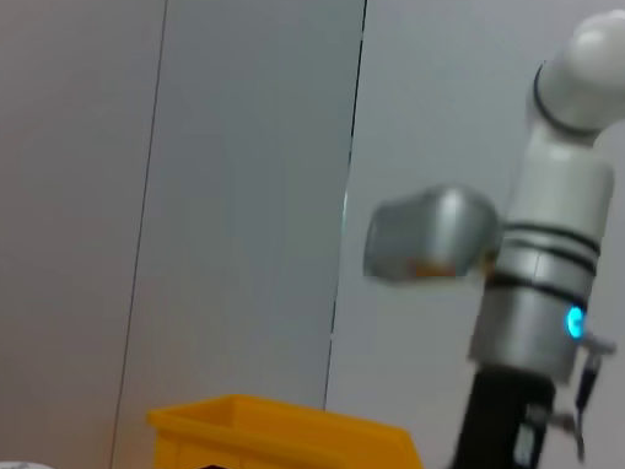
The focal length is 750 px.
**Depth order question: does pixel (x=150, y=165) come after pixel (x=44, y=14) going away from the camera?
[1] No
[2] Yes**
2

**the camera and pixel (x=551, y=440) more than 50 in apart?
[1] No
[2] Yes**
1

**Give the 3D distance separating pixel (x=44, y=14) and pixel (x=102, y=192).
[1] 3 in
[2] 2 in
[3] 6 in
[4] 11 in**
3

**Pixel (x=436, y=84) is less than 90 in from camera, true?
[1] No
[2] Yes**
2

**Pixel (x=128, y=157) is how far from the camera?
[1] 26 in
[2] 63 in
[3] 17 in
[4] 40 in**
1

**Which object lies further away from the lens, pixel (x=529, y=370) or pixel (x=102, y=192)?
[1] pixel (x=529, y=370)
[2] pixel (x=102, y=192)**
2

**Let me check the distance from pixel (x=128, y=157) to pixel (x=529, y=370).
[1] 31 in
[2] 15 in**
2

